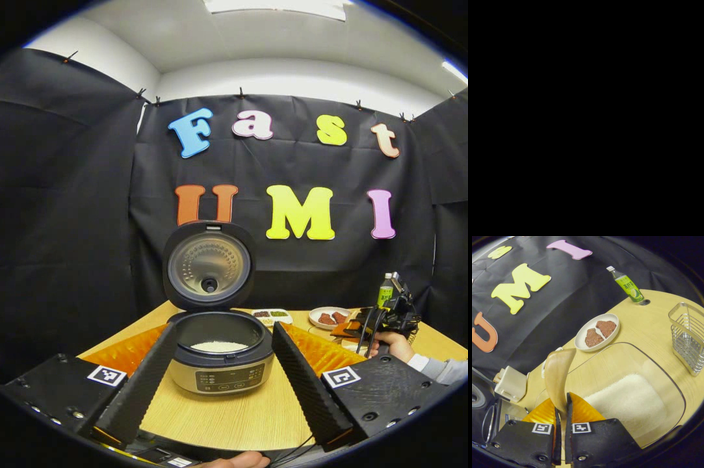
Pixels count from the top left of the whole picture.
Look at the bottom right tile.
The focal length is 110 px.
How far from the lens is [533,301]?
18.45 inches

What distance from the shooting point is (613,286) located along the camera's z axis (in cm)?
51.2

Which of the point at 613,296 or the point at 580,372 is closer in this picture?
the point at 580,372

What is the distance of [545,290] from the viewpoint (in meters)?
0.452

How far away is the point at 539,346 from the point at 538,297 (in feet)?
1.143

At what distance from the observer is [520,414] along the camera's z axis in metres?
0.189

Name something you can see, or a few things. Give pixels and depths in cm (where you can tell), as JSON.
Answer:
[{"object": "green bottle", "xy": [627, 286], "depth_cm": 29.3}, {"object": "white toaster", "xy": [510, 384], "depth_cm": 37.9}, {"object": "wire chopstick holder", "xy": [691, 337]}, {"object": "glass dish", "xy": [646, 359]}, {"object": "wooden spoon", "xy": [555, 376], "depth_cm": 8.5}, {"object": "wooden table", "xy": [652, 323]}]

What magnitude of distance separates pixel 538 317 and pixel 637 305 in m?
0.526

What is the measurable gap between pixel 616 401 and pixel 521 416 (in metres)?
0.247

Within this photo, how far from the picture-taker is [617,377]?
23.6 cm

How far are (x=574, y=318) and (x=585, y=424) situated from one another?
0.589 m

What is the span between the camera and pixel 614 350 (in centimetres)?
30.7

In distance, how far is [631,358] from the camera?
24.8 centimetres

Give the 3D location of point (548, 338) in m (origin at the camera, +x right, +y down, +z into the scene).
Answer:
(-0.238, -0.092, 0.596)

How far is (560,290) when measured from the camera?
1.545 ft

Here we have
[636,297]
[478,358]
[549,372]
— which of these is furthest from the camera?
[478,358]

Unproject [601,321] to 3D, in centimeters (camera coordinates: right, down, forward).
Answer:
(6.6, -14.6, 43.2)

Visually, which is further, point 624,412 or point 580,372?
point 580,372
